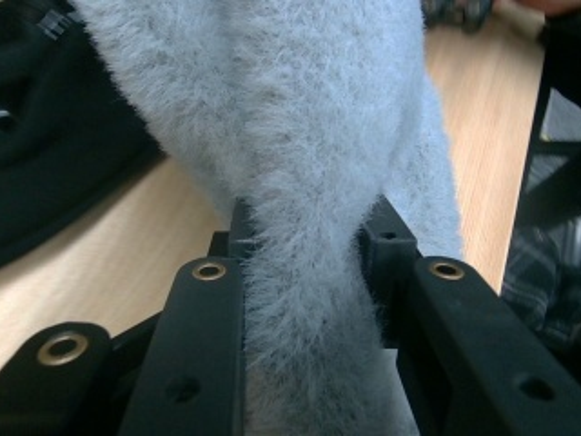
From this vantage point, how far off is the spot at column 137, row 208 in centimeters? Tell me briefly. -> That's 16.9 cm.
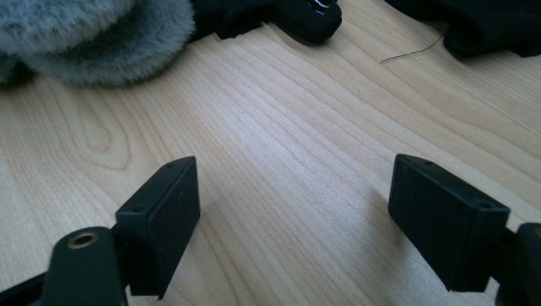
From this vantage point, how far off is the spot at column 297, row 60 in centimeters? Tell me briefly. -> That's 14.5 cm.
